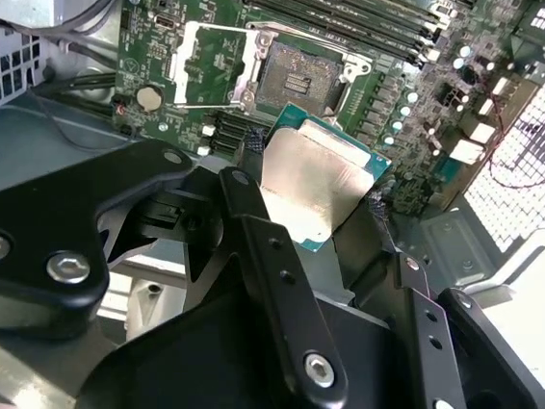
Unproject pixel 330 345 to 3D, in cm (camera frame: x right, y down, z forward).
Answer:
(1.0, 2.5, 6.8)

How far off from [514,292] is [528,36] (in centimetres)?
18.3

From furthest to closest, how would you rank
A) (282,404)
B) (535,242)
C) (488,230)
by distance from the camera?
(488,230) > (535,242) > (282,404)

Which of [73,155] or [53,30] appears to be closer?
[53,30]

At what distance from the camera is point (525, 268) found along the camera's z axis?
0.796 ft

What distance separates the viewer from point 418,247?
12.54 inches

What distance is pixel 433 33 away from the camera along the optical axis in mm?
281

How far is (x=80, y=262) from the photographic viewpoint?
64 mm

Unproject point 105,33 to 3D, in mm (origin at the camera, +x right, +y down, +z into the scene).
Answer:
(-135, -138, 310)

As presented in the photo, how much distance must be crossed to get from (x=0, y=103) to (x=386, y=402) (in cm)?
32.2

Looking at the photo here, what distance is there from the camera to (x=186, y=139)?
1.130 feet

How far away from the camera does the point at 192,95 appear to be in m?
0.321

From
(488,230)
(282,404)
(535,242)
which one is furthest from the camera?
(488,230)

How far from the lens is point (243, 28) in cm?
29.0

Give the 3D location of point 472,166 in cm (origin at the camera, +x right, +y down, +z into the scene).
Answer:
(17.0, -3.2, 32.1)

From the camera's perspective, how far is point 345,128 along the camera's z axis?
0.333m

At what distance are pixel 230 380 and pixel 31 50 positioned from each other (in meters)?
0.334

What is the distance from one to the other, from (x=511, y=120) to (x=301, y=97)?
0.163m

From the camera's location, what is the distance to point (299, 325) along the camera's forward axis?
0.068 metres

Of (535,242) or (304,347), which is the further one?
(535,242)

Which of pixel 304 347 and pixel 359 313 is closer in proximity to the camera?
pixel 304 347

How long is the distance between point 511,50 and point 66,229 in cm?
33.7

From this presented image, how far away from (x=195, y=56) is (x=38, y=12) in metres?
0.114
